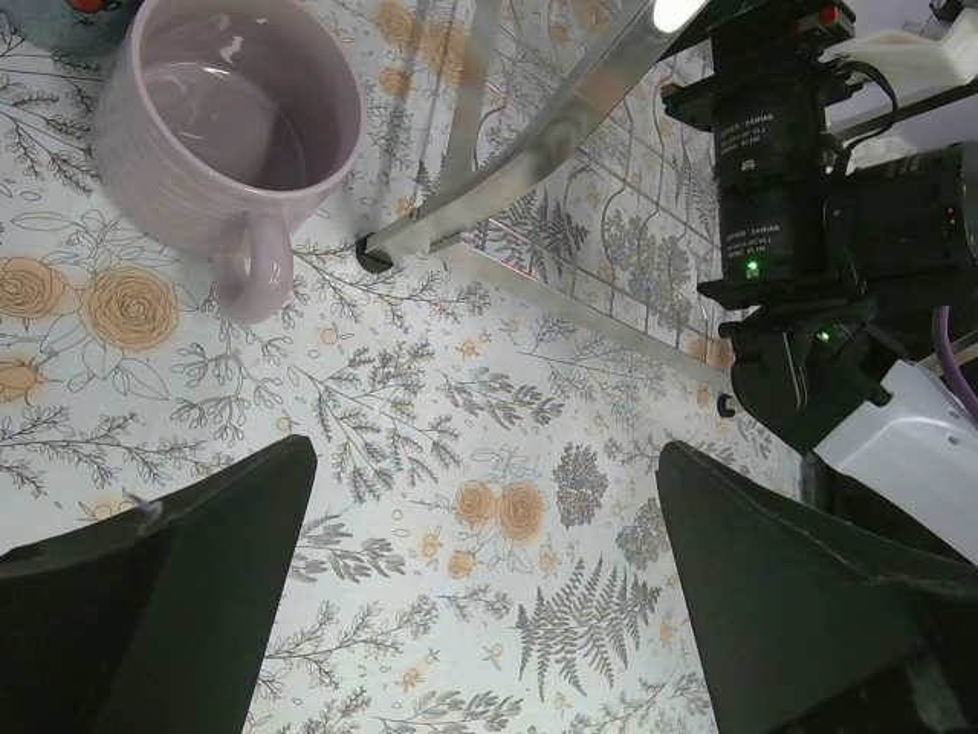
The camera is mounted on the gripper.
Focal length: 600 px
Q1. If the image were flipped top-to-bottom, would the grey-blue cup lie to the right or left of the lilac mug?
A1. Left

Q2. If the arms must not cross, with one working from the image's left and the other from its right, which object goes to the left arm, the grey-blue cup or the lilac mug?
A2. The grey-blue cup

